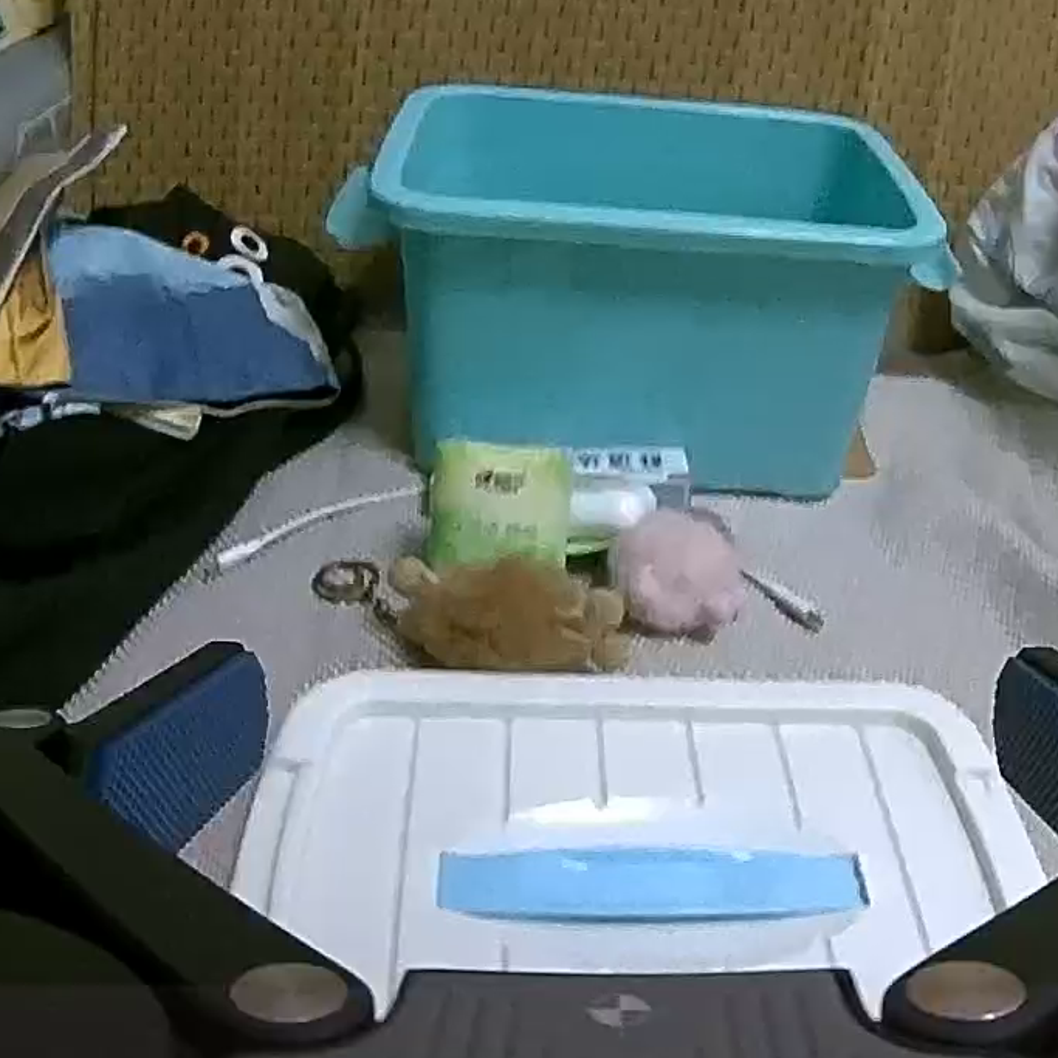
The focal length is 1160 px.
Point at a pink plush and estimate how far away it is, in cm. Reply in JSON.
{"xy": [683, 569], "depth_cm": 47.1}
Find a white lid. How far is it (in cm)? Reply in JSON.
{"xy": [629, 809], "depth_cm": 37.5}
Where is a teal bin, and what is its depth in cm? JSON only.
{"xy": [645, 282], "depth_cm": 51.2}
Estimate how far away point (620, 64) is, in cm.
72.3
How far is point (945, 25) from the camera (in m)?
0.731
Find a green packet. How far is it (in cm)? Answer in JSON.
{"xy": [498, 499], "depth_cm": 45.8}
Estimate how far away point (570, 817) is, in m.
0.369
